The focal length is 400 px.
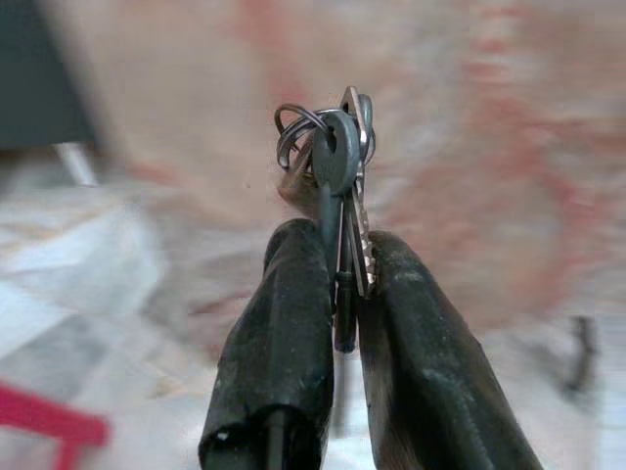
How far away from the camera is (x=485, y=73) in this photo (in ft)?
0.96

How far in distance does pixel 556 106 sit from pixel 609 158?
106 millimetres

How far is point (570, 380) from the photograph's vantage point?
816 mm

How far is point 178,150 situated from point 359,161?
25.2 centimetres

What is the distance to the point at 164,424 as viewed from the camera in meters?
0.79

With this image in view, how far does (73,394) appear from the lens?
0.82 m

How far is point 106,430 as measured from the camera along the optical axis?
771mm

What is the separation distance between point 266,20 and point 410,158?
0.16 metres

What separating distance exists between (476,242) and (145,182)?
34.9cm

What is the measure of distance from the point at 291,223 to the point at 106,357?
0.92 m

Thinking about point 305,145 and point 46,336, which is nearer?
point 305,145

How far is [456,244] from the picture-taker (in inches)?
17.05

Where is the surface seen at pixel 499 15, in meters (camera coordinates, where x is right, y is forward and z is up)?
(0.132, 0.264, 0.147)

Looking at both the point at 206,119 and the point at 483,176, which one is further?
the point at 483,176

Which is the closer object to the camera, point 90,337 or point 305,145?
point 305,145

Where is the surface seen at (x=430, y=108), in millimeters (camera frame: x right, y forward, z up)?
(99, 308, 97)

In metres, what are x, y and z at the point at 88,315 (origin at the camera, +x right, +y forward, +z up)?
(-0.509, 0.913, -0.200)

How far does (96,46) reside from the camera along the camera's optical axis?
24.6 centimetres

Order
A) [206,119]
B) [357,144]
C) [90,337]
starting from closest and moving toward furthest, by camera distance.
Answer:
[357,144] → [206,119] → [90,337]

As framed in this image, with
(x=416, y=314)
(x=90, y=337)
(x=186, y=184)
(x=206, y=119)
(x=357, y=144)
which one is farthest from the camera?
(x=90, y=337)

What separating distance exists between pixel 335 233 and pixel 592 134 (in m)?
0.38

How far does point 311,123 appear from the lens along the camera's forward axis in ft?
0.32

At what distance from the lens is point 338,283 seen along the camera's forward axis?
85mm
